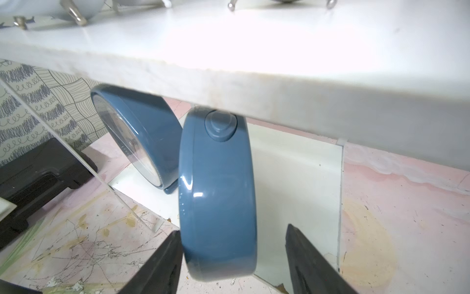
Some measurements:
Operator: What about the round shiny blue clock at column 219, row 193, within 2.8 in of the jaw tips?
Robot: Yep
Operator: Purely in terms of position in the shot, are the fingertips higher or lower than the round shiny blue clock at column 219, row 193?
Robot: Lower
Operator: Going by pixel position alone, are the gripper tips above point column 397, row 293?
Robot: Yep
